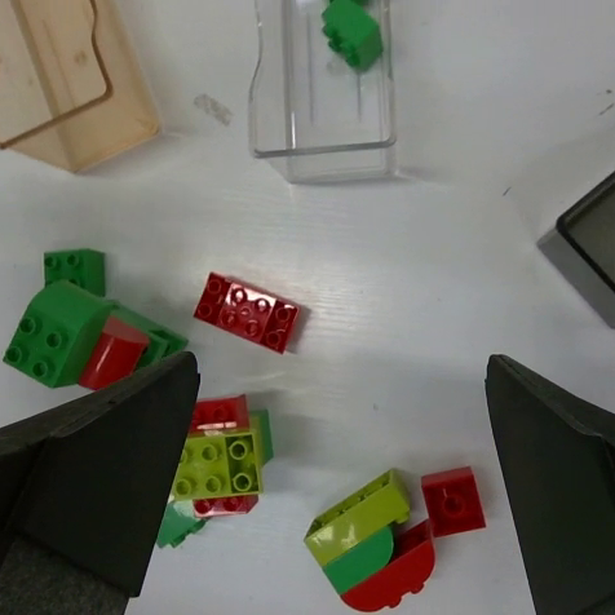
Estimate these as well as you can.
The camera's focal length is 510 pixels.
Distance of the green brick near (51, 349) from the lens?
24.7 cm.
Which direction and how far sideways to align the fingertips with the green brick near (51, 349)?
14.6 cm to the left.
